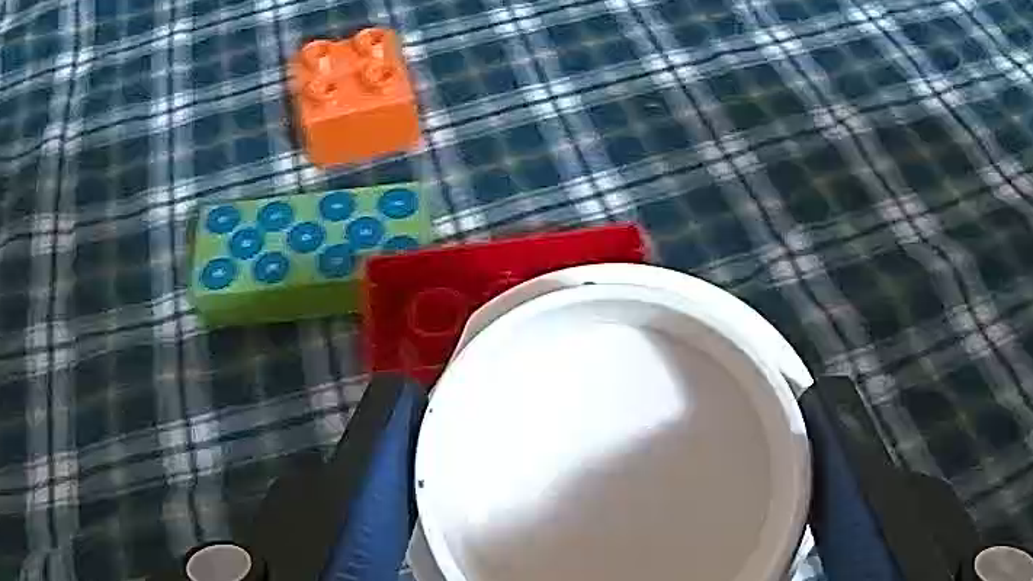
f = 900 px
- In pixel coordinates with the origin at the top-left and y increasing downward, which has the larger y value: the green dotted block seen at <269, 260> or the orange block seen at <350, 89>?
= the green dotted block
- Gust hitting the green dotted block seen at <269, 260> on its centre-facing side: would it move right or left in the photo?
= left
